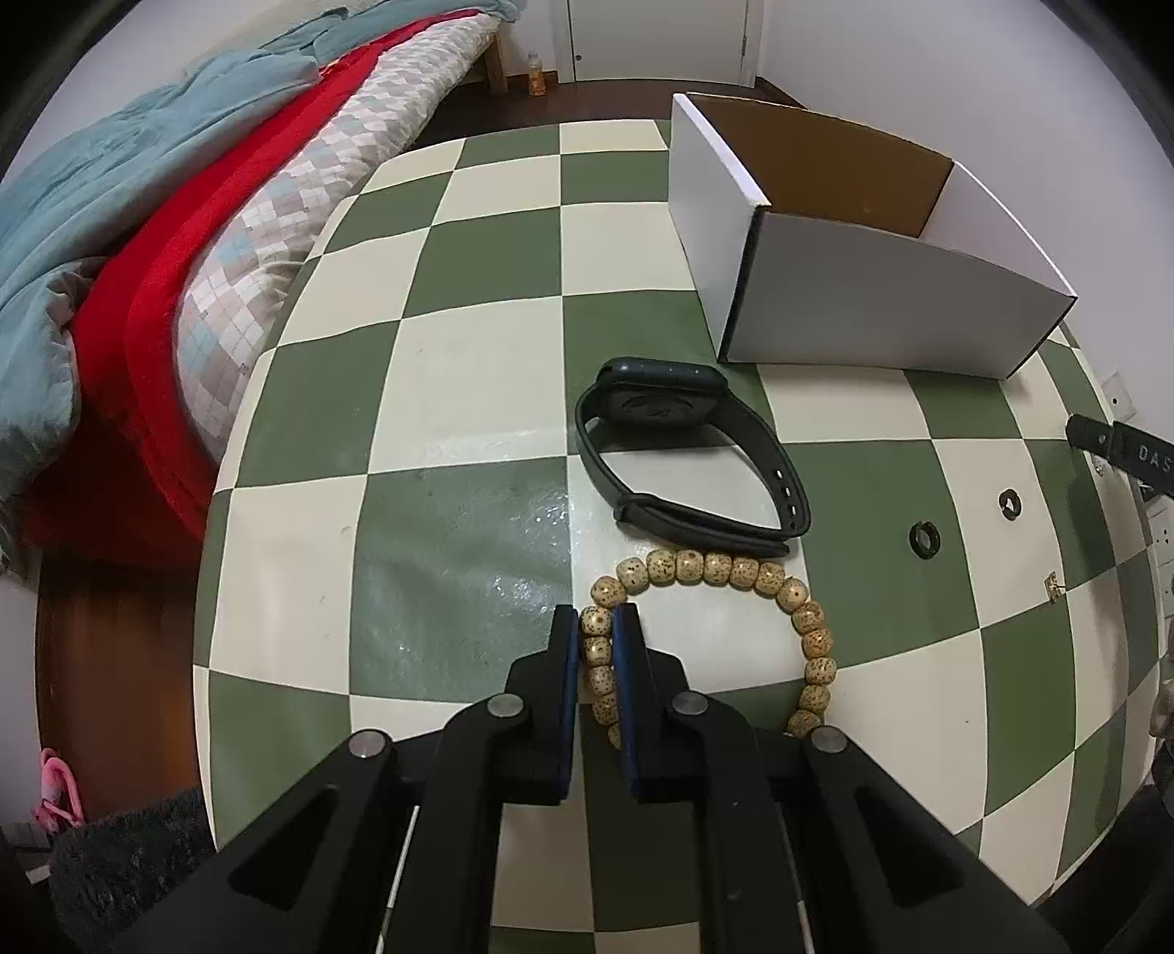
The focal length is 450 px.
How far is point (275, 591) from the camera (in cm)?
13.6
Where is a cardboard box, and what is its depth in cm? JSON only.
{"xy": [833, 240], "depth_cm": 10.4}
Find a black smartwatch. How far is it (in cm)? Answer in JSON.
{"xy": [633, 392], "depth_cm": 12.7}
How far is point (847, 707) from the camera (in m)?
0.114
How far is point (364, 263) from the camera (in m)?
0.205
